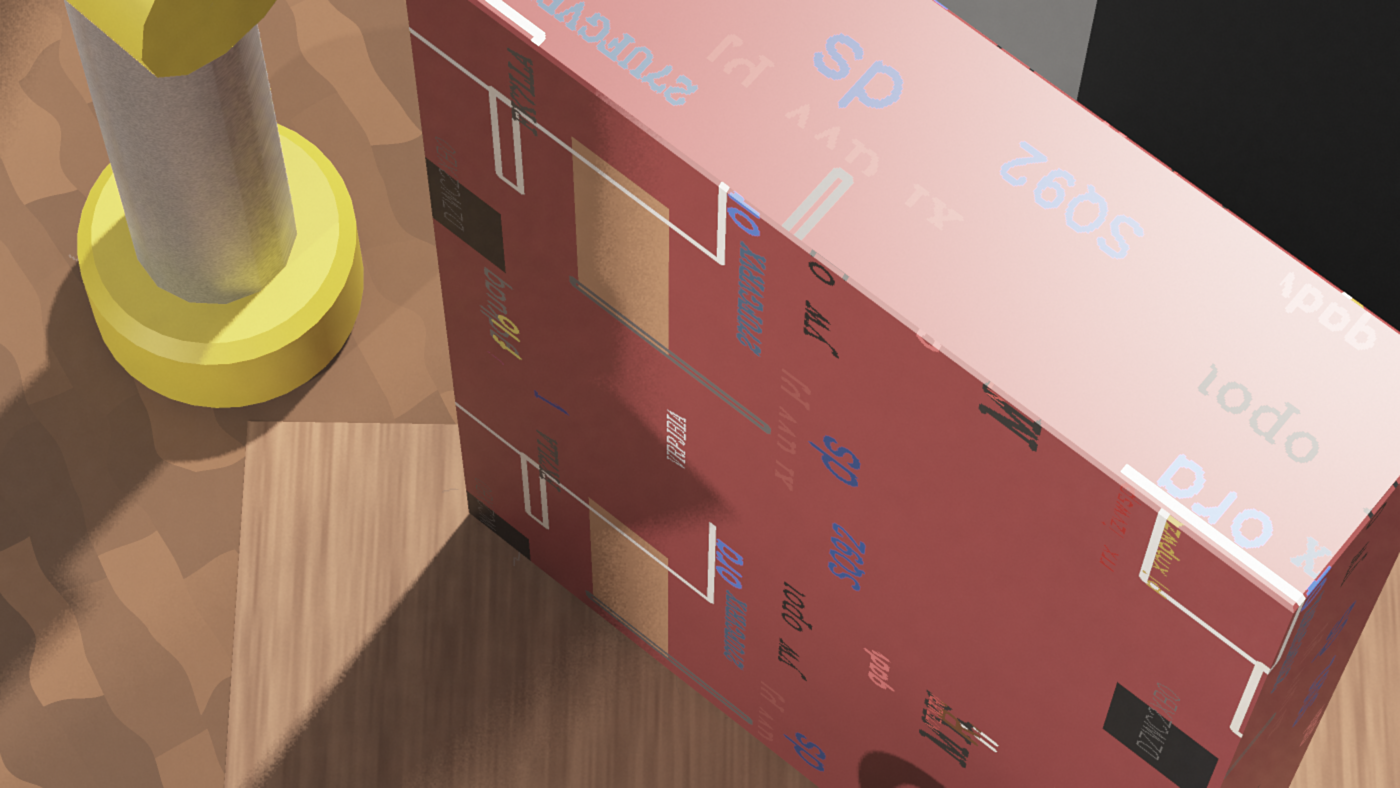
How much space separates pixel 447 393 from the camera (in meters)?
1.012

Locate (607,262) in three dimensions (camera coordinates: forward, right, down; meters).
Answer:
(0.789, -0.018, -0.026)

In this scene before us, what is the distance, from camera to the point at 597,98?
0.726 m

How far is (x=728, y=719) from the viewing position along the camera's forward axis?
3.206ft

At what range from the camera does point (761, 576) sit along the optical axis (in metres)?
0.874

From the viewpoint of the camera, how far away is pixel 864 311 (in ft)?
2.350

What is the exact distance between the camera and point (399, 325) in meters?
1.019

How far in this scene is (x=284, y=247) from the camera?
0.979m

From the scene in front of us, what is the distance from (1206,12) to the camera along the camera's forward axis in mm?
1595

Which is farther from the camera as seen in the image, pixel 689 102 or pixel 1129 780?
pixel 1129 780

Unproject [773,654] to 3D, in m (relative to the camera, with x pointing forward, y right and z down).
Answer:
(0.912, 0.017, 0.060)

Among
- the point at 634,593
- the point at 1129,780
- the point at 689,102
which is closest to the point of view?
the point at 689,102

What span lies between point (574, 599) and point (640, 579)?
5.3 centimetres

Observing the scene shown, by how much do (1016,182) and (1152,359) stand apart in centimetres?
4.2

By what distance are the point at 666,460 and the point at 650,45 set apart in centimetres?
15.1

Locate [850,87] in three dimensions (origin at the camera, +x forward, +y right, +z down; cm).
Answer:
(72.6, 2.8, -5.6)

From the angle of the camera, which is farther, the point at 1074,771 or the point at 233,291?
the point at 233,291

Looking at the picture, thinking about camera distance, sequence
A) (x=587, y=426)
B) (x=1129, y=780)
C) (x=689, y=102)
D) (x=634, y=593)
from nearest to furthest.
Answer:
(x=689, y=102) < (x=1129, y=780) < (x=587, y=426) < (x=634, y=593)

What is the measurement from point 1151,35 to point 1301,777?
734 mm

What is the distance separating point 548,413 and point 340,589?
4.82 inches

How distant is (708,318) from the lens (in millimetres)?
774

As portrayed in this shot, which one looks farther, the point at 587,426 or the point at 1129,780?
the point at 587,426

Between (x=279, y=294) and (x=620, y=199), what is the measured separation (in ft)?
0.799
